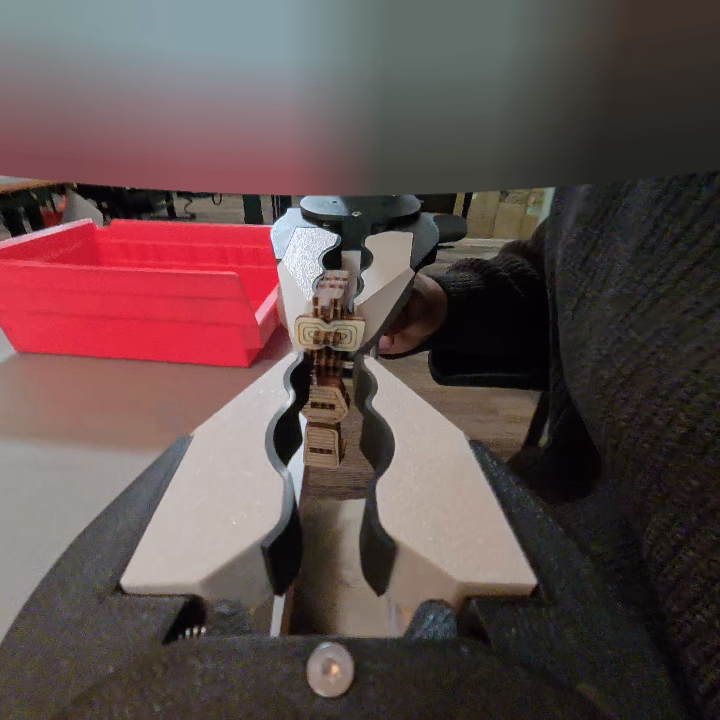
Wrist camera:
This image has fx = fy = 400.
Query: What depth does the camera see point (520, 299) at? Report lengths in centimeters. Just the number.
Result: 35.7
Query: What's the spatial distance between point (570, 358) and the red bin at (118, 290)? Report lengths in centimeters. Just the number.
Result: 37.2
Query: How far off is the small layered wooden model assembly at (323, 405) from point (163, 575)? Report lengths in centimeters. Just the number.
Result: 8.8
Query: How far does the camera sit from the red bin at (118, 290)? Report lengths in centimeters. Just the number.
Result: 36.9
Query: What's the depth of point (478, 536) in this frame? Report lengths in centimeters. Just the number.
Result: 7.0
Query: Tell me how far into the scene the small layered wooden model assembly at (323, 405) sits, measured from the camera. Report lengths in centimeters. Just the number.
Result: 14.5
